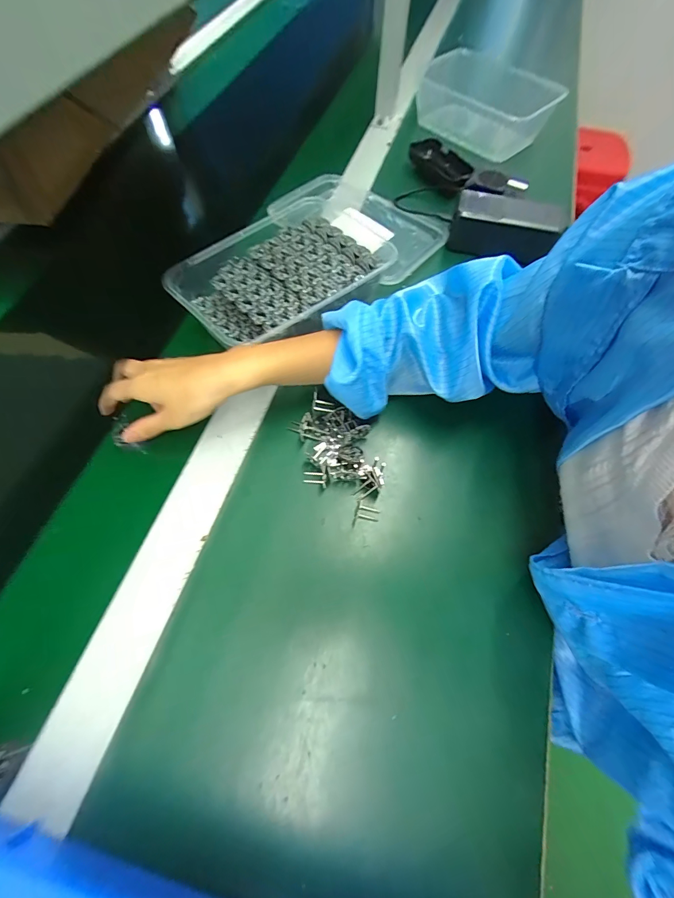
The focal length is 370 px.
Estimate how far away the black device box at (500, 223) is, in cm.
47.8
